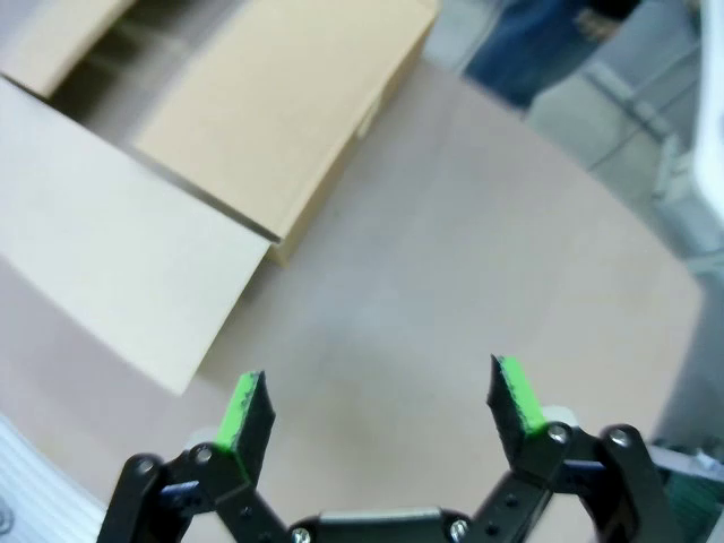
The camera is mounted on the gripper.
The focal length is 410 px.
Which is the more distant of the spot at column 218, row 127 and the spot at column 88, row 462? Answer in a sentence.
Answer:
The spot at column 88, row 462, it's more distant.
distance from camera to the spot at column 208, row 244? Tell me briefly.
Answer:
Looks like 10.2 inches.
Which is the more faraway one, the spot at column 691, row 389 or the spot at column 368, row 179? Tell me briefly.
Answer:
the spot at column 691, row 389
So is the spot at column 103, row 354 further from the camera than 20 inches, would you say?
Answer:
no
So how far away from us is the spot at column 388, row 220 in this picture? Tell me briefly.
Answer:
Somewhere near 15.1 inches.
